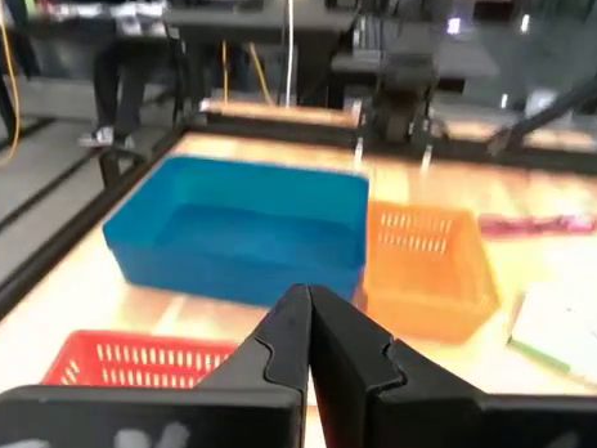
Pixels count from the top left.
**Question:** What distance separates the spot at column 27, row 250 from the camera?
[A] 3.214 meters
[B] 13.042 meters
[C] 1.596 meters
[D] 6.475 meters
**Answer:** C

**Question:** From this vantage point, how far off is the spot at column 282, row 317?
[A] 0.326 meters
[B] 0.082 meters
[C] 0.041 meters
[D] 0.164 meters
**Answer:** B

**Question:** Which is at less depth: the spot at column 389, row 168 or the spot at column 68, row 86?
[A] the spot at column 389, row 168
[B] the spot at column 68, row 86
**Answer:** A

**Question:** Judging by depth only, is the spot at column 187, row 367 nearer to the viewer than the spot at column 295, row 40?
[A] Yes
[B] No
**Answer:** A

**Question:** What is the depth value of the spot at column 511, row 161?
[A] 0.682 meters
[B] 0.101 meters
[C] 0.191 meters
[D] 0.361 meters
**Answer:** A

